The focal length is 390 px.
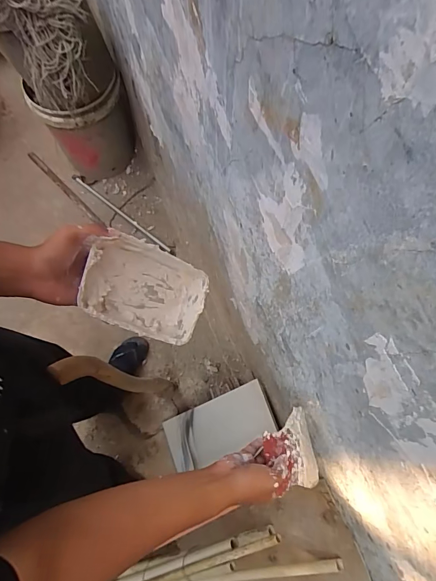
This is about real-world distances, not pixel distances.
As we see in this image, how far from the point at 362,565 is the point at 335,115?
2.446 feet

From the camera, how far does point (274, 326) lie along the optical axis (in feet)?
2.199

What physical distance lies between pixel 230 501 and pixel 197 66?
590 mm

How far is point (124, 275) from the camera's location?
55.4cm

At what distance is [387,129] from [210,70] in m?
0.358

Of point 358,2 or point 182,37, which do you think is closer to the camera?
point 358,2

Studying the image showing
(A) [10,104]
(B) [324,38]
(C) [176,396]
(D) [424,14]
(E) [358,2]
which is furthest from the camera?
(A) [10,104]

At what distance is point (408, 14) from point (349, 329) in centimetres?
26.1

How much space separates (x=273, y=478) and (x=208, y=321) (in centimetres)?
89.3

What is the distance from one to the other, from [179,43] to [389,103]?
1.602 ft

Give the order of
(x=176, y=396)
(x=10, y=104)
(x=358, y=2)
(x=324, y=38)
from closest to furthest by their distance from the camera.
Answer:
1. (x=358, y=2)
2. (x=324, y=38)
3. (x=176, y=396)
4. (x=10, y=104)

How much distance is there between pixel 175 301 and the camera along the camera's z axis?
592 millimetres

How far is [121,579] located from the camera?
1.084m

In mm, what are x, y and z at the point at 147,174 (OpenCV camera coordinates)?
(-304, -484, 1736)

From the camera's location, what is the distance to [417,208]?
24.2 centimetres

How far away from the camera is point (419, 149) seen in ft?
0.739

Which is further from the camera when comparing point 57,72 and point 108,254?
point 57,72

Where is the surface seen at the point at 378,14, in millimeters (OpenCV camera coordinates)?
(85, -144, 223)

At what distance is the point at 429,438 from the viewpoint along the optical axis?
1.037 ft

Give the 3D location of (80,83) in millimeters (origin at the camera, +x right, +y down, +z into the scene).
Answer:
(-388, -573, 1170)

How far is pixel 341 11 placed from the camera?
0.253 m

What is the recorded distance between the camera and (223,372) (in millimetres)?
1376

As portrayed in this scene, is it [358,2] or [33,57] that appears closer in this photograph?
[358,2]
